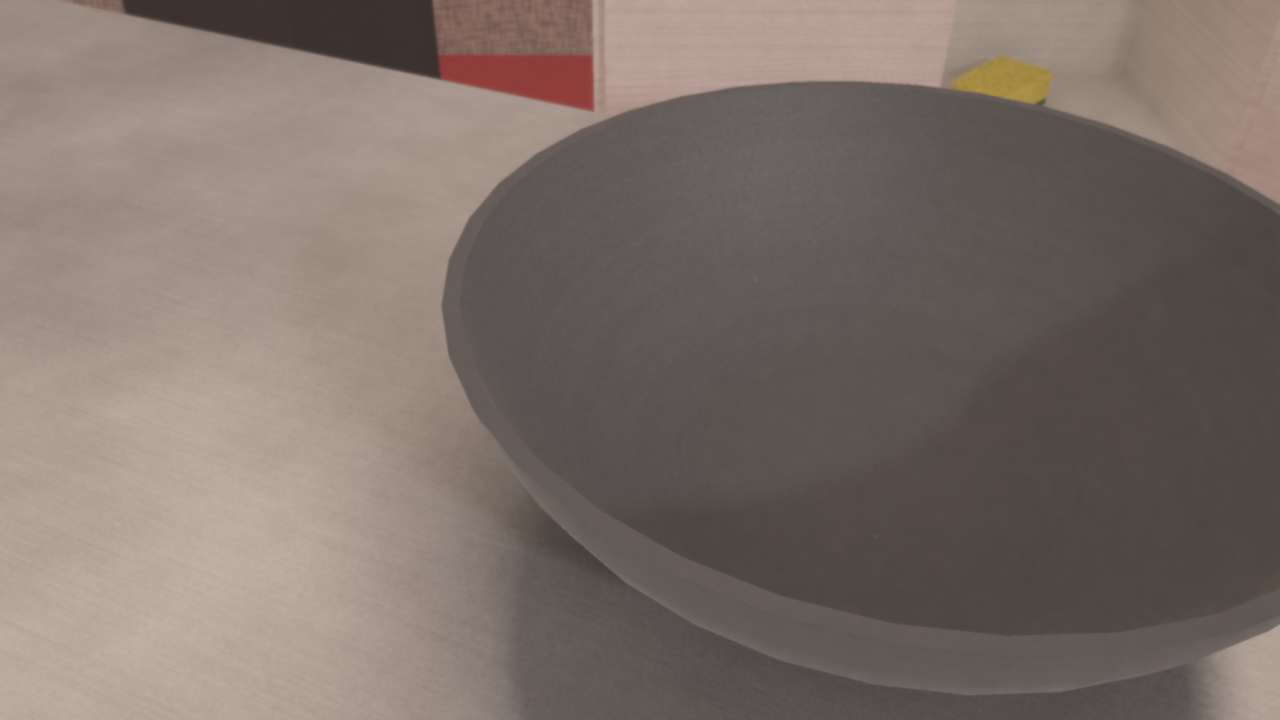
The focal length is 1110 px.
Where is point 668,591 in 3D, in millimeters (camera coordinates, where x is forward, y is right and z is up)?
(146, 4, -30)

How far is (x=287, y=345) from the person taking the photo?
0.828 ft

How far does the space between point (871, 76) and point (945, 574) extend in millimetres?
764

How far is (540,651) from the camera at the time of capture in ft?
0.613

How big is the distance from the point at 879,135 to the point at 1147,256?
6.4cm

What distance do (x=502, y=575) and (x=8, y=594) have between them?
0.283 feet

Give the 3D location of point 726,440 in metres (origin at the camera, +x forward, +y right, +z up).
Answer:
(0.223, 0.017, -0.016)

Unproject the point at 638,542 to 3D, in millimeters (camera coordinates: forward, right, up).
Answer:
(143, 0, -23)

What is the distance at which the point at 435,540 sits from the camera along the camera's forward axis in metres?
0.206

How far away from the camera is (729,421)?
227mm

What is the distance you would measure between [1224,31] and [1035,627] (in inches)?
38.02

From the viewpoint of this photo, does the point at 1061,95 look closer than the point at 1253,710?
No

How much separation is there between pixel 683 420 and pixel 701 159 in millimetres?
63

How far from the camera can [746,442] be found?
0.222 m

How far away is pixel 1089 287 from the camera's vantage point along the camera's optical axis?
23.9 centimetres

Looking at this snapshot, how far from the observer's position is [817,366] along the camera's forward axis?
242 mm

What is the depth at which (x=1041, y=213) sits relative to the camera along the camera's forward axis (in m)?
0.247

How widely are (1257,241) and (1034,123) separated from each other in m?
0.054

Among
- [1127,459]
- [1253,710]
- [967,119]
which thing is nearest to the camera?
[1253,710]

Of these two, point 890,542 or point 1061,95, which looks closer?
point 890,542

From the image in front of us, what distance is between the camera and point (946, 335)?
24.9 cm

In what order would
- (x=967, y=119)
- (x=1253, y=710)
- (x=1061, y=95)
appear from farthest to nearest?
(x=1061, y=95), (x=967, y=119), (x=1253, y=710)
